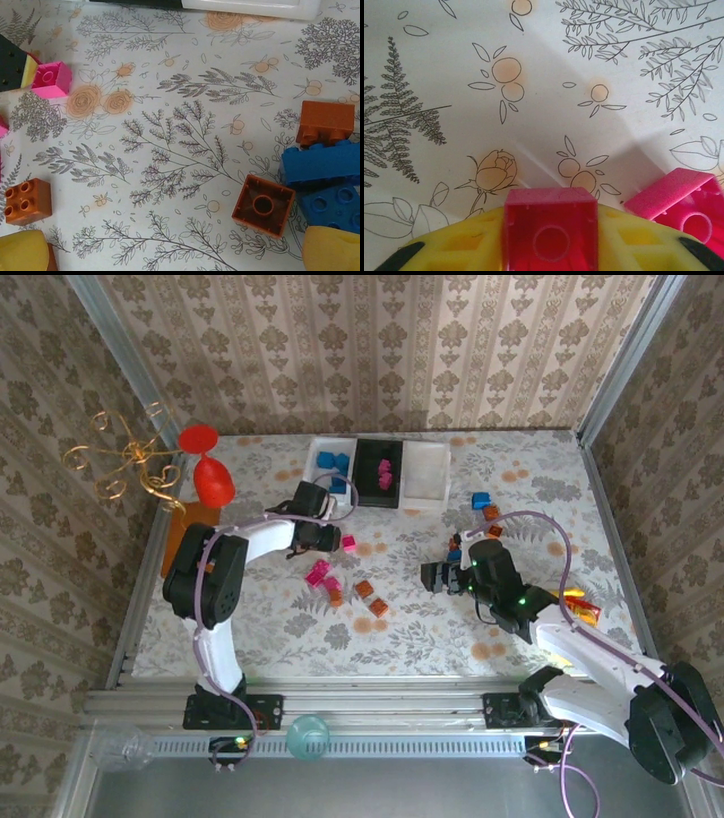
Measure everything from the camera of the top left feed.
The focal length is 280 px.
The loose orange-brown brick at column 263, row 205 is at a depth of 19cm.
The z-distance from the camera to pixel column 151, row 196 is 23cm.
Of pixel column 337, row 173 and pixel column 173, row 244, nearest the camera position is pixel column 337, row 173.
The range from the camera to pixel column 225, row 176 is 22cm.
